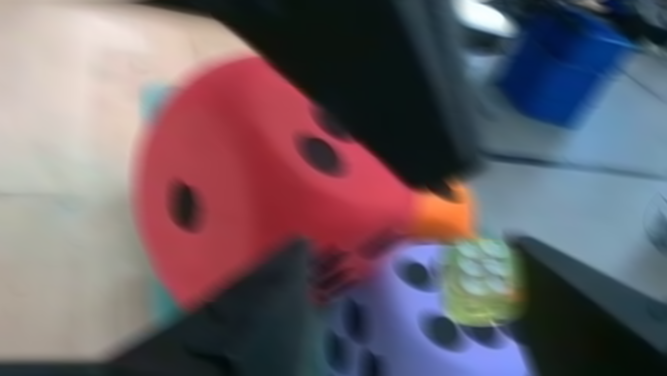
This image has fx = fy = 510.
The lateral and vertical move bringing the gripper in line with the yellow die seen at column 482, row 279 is 15 millimeters right and 2 millimeters down.
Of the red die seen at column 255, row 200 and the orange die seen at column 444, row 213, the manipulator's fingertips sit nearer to the red die.
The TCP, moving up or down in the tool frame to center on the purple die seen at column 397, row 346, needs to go 80 millimeters down.
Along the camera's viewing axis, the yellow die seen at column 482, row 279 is 106 millimeters out.
